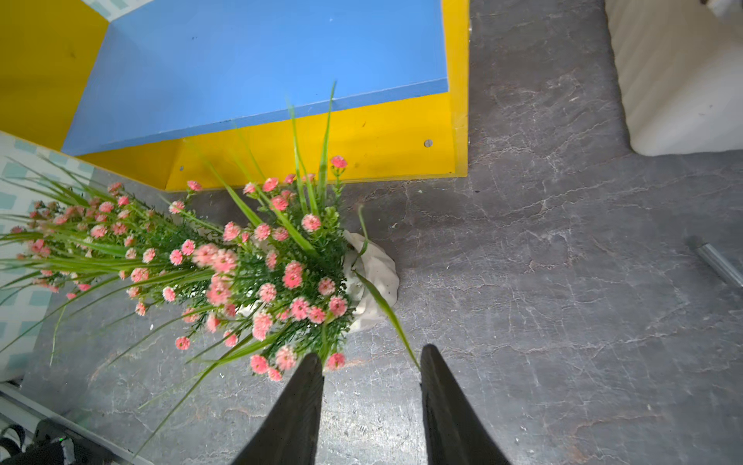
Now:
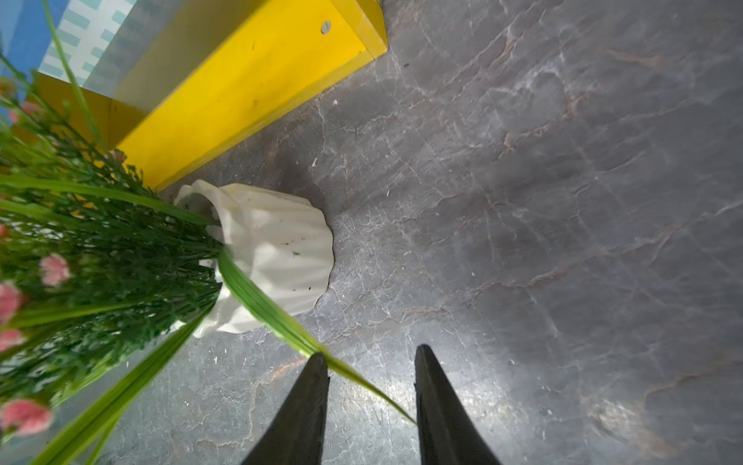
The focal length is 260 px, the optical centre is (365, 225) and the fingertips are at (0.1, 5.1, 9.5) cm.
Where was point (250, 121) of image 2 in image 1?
[350, 176]
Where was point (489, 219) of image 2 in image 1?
[511, 307]
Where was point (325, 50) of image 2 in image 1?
[424, 157]
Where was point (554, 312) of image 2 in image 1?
[538, 371]
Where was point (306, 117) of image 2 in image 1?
[394, 191]
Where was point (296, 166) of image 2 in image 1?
[378, 222]
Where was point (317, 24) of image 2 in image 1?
[421, 138]
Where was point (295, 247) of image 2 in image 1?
[389, 288]
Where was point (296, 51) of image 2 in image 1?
[401, 147]
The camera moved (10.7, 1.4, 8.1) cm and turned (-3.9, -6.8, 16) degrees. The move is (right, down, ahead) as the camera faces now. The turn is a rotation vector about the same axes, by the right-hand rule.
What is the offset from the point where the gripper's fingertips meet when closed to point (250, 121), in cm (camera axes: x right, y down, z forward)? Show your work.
Same point in image 1: (350, 176)
Lens distortion: small
Without the rotation = (350, 176) rotated by (3.9, 6.8, -16) degrees = (365, 160)
Disparity in x = 365 - 250 = 115 px
Pixels from centre = 365 - 365 = 0 px
Depth = (focal length * move right - pixels from centre * move ahead) / disparity = (260 * 10.7 - 0 * 8.1) / 115 = (2782 - 0) / 115 = 2782 / 115 = 24.2 cm
Right of the camera: about -10.6 cm
Down from the camera: about -9.0 cm
From the fingertips = (right, down, depth) - fingertips = (-10.6, -9.0, 24.2) - (0.1, 5.1, 9.5) = (-10.7, -14.1, 14.7) cm
If I closed now, would that point be between the fingertips? no
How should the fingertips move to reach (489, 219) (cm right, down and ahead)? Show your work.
Same point in image 1: (511, 307)
Lens distortion: small
Without the rotation = (511, 307) rotated by (3.9, 6.8, -16) degrees = (568, 244)
Disparity in x = 568 - 489 = 79 px
Pixels from centre = 568 - 365 = 203 px
Depth = (focal length * move right - pixels from centre * move ahead) / disparity = (260 * 10.7 - 203 * 8.1) / 79 = (2782 - 1644.3) / 79 = 1137.7 / 79 = 14.4 cm
Right of the camera = (x - centre x) * depth / focal length = (489 - 365) * 14.4 / 260 = 6.9 cm
Down from the camera = (y - centre y) * depth / focal length = (219 - 225) * 14.4 / 260 = -0.3 cm
From the fingertips = (right, down, depth) - fingertips = (6.9, -0.3, 14.4) - (0.1, 5.1, 9.5) = (6.8, -5.4, 4.9) cm
If I closed now, would that point be between the fingertips? no
